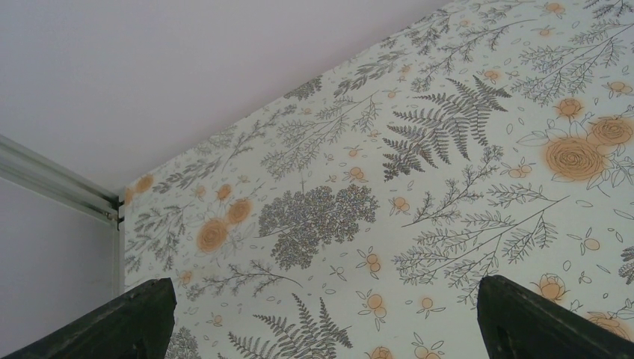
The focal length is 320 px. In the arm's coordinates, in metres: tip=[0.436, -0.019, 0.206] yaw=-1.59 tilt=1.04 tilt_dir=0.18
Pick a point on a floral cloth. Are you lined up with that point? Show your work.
Floral cloth: pixel (430, 173)
Where the gripper would land if it went straight down: (404, 350)
Error right in the picture ≈ 0.045 m
Error up in the picture ≈ 0.152 m
Picture right, in the arm's axes = (cos(yaw), sin(yaw)) = (cos(-1.59), sin(-1.59)) = (-0.019, -1.000)
Picture up, in the arm's axes = (-sin(yaw), cos(yaw)) = (1.000, -0.019)
Move = error right × picture right + error up × picture up = 0.045 × (-0.019, -1.000) + 0.152 × (1.000, -0.019) = (0.151, -0.048) m
Goal = tip + move = (0.436, -0.019) + (0.151, -0.048) = (0.587, -0.067) m
Distance to move = √(0.151² + (-0.048)²) = 0.158 m
Lined up (within 0.02 m)? 0.158 ≥ 0.02, so no
